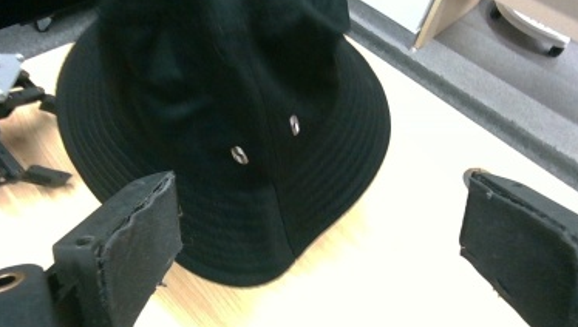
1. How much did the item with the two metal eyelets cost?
The photo cannot show its price.
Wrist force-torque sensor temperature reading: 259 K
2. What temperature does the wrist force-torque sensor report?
It reports 259 K.
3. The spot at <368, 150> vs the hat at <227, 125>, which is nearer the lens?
the hat at <227, 125>
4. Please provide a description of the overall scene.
A black bucket hat with a stitched brim and two metal eyelets rests on a pale, brightly lit surface with a wood-like appearance. Dark gripper fingers enter from the lower left and right edges, and another dark mechanical object is partly visible at the left. Grey surfaces can be seen in the background.
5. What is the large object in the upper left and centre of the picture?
It is a black bucket hat.
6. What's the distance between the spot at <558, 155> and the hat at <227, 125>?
~1.526 m
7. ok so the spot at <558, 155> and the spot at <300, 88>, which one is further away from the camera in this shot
the spot at <558, 155>
